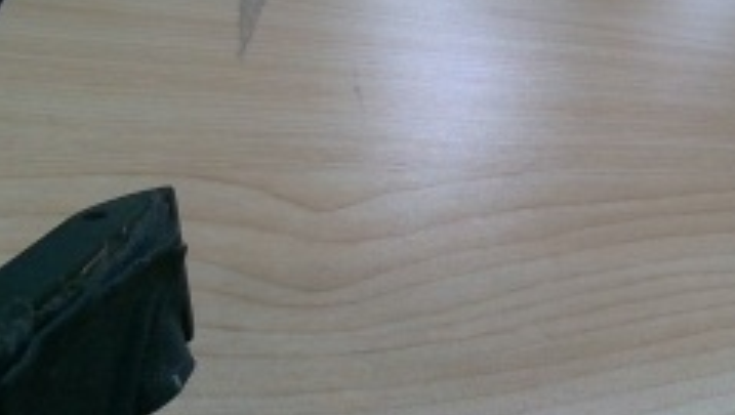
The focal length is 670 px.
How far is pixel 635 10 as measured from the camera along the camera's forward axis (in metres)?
0.273

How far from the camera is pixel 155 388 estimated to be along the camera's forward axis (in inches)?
3.33

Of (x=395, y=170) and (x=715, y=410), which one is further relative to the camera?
(x=395, y=170)

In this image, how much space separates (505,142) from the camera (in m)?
0.198

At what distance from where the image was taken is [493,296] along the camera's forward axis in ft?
0.512

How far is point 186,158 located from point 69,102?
3.9 cm

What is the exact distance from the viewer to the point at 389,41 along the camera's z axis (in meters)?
0.232

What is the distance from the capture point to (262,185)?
6.89 inches

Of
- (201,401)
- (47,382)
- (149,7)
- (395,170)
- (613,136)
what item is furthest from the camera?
(149,7)

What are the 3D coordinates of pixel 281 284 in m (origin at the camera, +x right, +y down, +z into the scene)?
(-0.019, 0.017, 0.153)

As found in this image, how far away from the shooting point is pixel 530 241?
0.556ft

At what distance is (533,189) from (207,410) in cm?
10.3

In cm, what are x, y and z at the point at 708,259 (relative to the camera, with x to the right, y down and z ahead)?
(9.2, 1.4, 17.1)

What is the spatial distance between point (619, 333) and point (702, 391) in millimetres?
22

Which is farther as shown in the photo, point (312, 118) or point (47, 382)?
point (312, 118)

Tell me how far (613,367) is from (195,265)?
0.096m

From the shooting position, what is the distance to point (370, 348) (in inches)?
5.63

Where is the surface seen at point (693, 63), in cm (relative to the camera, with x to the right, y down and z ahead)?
(12.7, -5.6, 24.6)

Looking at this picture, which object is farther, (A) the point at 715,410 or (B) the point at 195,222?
(B) the point at 195,222

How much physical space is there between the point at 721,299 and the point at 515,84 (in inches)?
3.83

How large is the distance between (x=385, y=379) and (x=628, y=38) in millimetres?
184

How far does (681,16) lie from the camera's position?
274mm

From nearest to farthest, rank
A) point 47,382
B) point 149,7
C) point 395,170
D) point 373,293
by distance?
point 47,382 → point 373,293 → point 395,170 → point 149,7
